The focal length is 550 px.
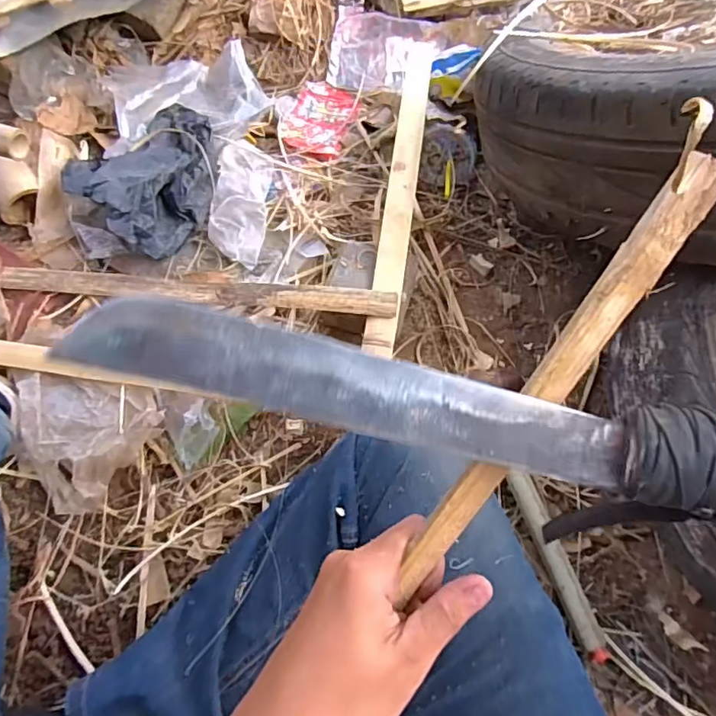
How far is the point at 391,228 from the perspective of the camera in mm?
664

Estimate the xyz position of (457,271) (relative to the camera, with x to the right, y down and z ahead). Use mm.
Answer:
(135, -122, 737)

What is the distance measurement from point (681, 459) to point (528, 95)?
411mm

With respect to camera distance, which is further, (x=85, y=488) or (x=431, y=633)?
(x=85, y=488)

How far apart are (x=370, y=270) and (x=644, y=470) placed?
452 mm

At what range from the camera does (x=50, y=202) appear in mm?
756

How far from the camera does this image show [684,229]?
25.0 centimetres

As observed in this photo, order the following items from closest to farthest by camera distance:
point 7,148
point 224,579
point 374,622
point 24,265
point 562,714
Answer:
point 374,622, point 562,714, point 224,579, point 7,148, point 24,265

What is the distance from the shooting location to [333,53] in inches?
34.39

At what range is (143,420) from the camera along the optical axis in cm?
62.9

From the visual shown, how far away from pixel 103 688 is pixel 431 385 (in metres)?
0.45

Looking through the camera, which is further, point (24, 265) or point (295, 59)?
point (295, 59)

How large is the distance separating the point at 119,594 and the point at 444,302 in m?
0.49

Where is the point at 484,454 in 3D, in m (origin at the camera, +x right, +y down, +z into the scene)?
(0.059, 0.042, 0.271)

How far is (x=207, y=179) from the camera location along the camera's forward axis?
73.4 centimetres

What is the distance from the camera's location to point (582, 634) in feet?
1.95

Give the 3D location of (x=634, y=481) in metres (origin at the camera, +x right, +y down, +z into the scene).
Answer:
(0.125, 0.053, 0.264)

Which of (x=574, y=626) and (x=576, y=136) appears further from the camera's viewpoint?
(x=574, y=626)

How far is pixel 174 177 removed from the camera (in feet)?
2.34

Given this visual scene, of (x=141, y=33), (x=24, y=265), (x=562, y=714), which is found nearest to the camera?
(x=562, y=714)

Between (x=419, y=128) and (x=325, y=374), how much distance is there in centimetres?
53.3

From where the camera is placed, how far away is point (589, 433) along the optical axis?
27.4cm

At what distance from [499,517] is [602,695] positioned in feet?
0.79
